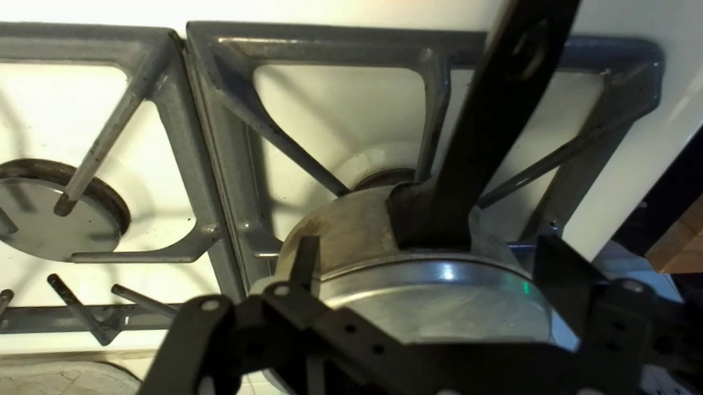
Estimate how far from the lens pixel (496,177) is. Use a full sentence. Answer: The camera sees pixel (496,177) at a depth of 272 millimetres.
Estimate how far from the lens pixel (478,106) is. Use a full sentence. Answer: The camera sees pixel (478,106) at a depth of 109 millimetres.
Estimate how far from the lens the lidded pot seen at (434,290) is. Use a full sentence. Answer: The camera sees the lidded pot seen at (434,290) at a depth of 162 millimetres.
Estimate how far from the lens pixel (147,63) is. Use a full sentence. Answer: The camera sees pixel (147,63) at a depth of 173 millimetres.
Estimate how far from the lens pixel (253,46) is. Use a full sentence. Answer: The camera sees pixel (253,46) at a depth of 180 millimetres.
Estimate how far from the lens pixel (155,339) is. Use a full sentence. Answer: The camera sees pixel (155,339) at a depth of 369 millimetres.
